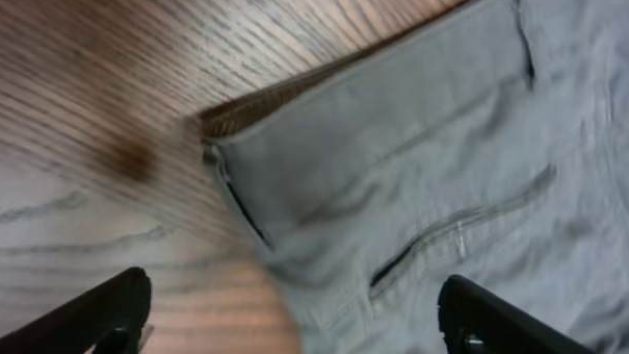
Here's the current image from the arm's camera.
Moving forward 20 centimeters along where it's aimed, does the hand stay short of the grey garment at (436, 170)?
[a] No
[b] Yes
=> [a]
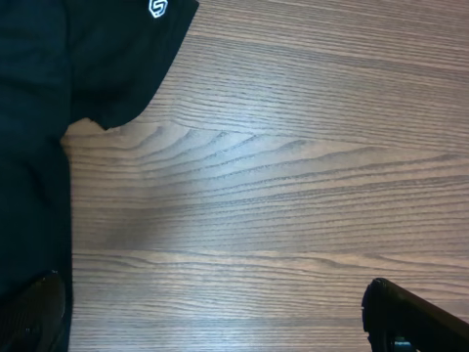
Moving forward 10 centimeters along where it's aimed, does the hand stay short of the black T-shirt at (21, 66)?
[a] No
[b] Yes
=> [b]
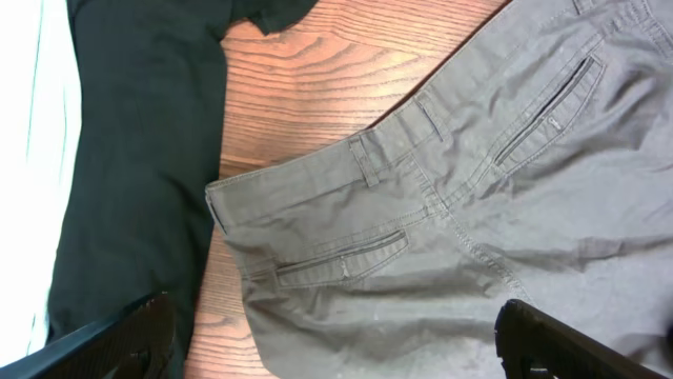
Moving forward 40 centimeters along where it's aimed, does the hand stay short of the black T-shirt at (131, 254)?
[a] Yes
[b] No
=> [b]
